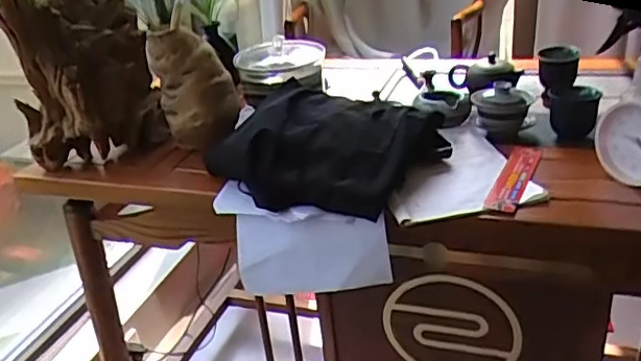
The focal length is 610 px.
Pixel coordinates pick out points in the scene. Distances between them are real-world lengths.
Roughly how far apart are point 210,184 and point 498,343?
0.554 meters

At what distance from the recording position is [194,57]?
948 mm

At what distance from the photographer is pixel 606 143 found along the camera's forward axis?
812 millimetres

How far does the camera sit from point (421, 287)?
3.398ft

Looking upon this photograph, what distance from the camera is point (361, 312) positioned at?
1096 mm

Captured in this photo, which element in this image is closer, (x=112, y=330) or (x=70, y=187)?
(x=70, y=187)

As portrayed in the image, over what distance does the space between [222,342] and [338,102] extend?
0.839 m

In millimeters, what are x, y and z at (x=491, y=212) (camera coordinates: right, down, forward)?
(212, 40, 757)

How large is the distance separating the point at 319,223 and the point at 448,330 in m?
0.422

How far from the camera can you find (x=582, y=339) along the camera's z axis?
92.9 cm

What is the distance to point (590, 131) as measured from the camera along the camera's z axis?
92.9 centimetres

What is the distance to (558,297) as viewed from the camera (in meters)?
0.865

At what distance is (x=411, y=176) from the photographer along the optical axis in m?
0.843

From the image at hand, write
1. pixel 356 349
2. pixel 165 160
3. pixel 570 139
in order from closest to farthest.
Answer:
1. pixel 570 139
2. pixel 165 160
3. pixel 356 349

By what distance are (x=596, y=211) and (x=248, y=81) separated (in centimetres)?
59.2

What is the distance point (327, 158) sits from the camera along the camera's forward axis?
2.625 ft

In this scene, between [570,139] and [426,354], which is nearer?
[570,139]

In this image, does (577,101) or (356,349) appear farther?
(356,349)

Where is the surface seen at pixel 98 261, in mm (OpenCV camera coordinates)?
(-401, 146, 1098)

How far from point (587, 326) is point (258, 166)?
1.787 feet

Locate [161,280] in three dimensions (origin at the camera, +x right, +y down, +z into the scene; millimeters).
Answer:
(-412, 258, 1572)

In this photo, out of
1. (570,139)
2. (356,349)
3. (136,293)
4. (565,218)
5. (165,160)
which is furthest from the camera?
(136,293)

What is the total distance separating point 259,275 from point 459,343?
450mm
